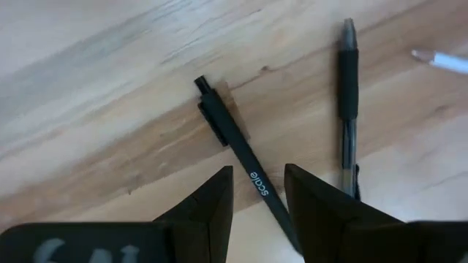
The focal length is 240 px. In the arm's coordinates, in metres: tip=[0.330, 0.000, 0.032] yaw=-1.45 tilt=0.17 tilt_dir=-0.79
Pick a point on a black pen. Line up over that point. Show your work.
Black pen: at (238, 149)
Spot straight below the gripper: (245, 151)
Error right in the image ≈ -0.005 m
Error up in the image ≈ 0.002 m
Image right, in the arm's axes = (cos(yaw), sin(yaw)) = (cos(-1.45), sin(-1.45)) = (0.121, -0.993)
Image up, in the arm's axes = (-sin(yaw), cos(yaw)) = (0.993, 0.121)
Move = error right × image right + error up × image up = -0.005 × (0.121, -0.993) + 0.002 × (0.993, 0.121) = (0.001, 0.005) m
Target = tip + move = (0.330, 0.000) + (0.001, 0.005) = (0.331, 0.005) m
Distance to move = √(0.001² + 0.005²) = 0.005 m
Already lined up (within 0.02 m)? 0.005 < 0.02, so yes
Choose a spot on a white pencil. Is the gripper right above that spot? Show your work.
White pencil: at (442, 61)
Spot straight below the gripper: (245, 151)
Error right in the image ≈ 0.118 m
Error up in the image ≈ 0.053 m
Image right, in the arm's axes = (cos(yaw), sin(yaw)) = (cos(-1.45), sin(-1.45)) = (0.121, -0.993)
Image up, in the arm's axes = (-sin(yaw), cos(yaw)) = (0.993, 0.121)
Move = error right × image right + error up × image up = 0.118 × (0.121, -0.993) + 0.053 × (0.993, 0.121) = (0.067, -0.111) m
Target = tip + move = (0.330, 0.000) + (0.067, -0.111) = (0.397, -0.111) m
Distance to move = √(0.067² + (-0.111)²) = 0.130 m
Lined up (within 0.02 m)? 0.130 ≥ 0.02, so no
